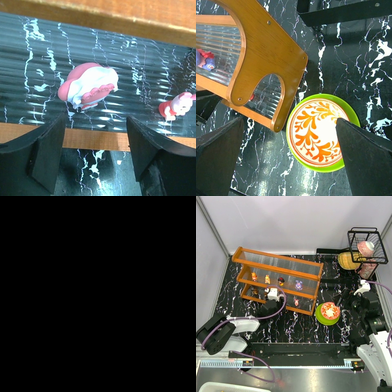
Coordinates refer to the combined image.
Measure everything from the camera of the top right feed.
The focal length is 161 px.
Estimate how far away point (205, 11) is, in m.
0.67
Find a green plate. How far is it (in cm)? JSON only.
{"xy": [289, 143], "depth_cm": 29.7}
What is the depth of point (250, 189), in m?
0.39
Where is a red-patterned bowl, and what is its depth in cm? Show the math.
Pixel: (320, 132)
Endpoints: (306, 167), (334, 96)
Size in the image = √((334 - 306)² + (167 - 96)²) = 76 px
Actual size ≈ 14.6 cm
Distance = focal length · actual size / size in the image = 161 · 14.6 / 76 = 30.9 cm
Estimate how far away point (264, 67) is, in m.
0.27
